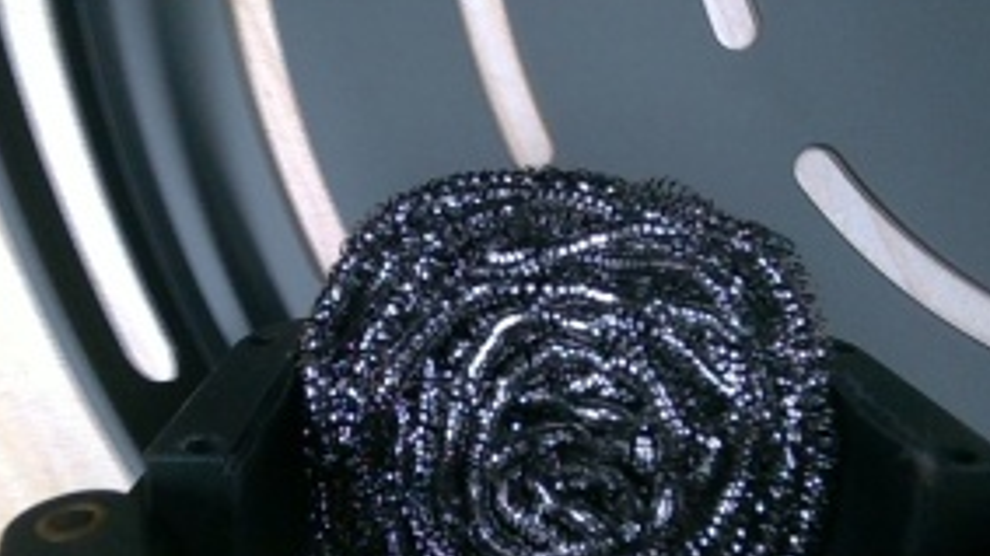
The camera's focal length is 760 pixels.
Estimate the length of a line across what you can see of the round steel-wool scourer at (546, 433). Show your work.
Actual size ~ 4.8 cm
Edge pixels: (308, 449), (832, 414)
Size in the image = sqrt((832 - 308)**2 + (449 - 414)**2) = 525 px
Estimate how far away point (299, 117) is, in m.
0.137
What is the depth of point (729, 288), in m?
0.065
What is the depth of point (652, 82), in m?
0.133
